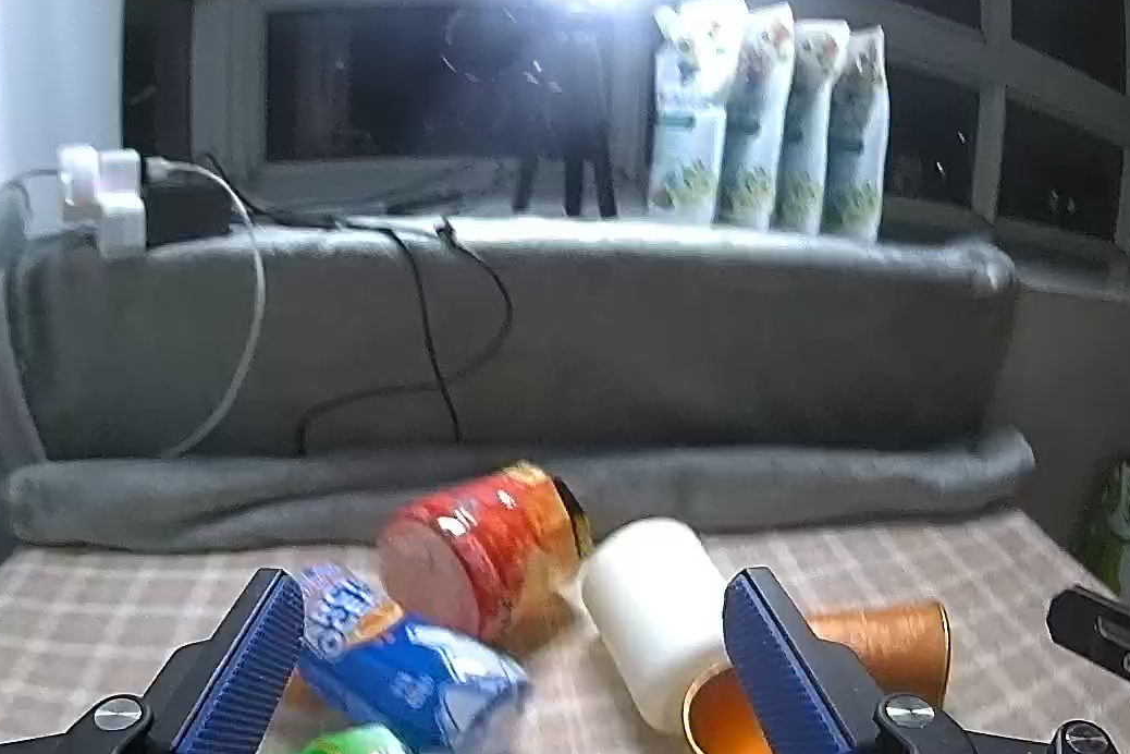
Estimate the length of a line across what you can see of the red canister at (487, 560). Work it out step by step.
Physical span ≈ 7.9 cm
Edges: (460, 485), (512, 627)
Span in pixels = √((512 − 460)² + (627 − 485)²) = 151 px
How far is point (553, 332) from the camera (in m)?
0.444
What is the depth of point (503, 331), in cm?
43.7
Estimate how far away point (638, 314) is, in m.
0.445
